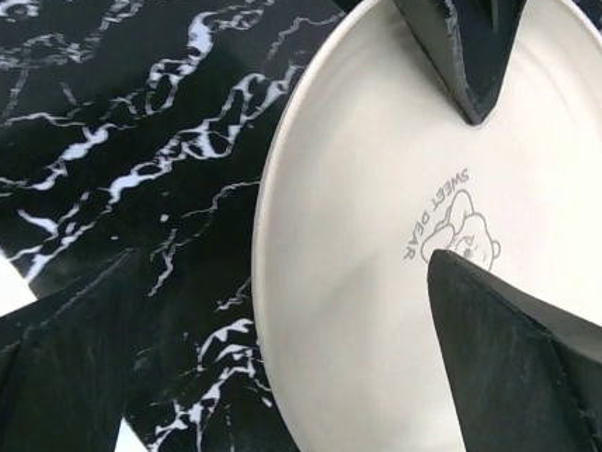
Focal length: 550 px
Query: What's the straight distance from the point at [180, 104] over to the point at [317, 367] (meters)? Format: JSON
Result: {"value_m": 0.229}
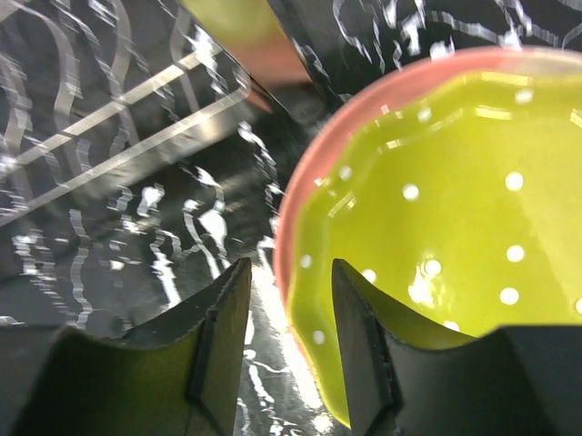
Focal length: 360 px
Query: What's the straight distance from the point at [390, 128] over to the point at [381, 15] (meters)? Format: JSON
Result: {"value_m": 0.069}
